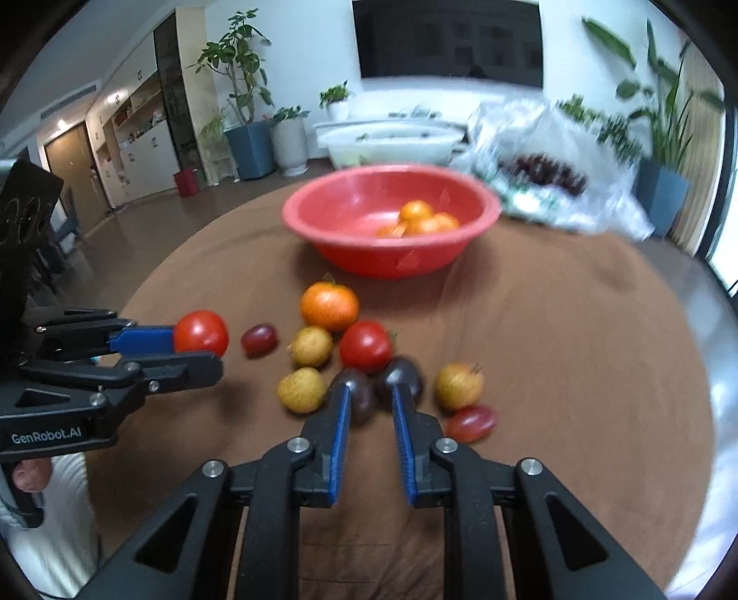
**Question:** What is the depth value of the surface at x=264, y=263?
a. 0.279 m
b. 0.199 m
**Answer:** a. 0.279 m

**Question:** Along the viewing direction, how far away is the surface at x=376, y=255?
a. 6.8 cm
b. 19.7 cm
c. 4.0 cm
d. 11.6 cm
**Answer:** b. 19.7 cm

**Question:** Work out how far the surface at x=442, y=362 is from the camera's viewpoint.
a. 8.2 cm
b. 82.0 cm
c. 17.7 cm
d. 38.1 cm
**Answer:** c. 17.7 cm

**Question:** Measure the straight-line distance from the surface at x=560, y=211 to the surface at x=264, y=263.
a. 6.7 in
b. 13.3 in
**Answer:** b. 13.3 in

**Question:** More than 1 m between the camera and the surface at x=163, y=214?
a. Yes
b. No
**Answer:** a. Yes

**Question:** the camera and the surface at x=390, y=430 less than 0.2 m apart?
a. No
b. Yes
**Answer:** b. Yes

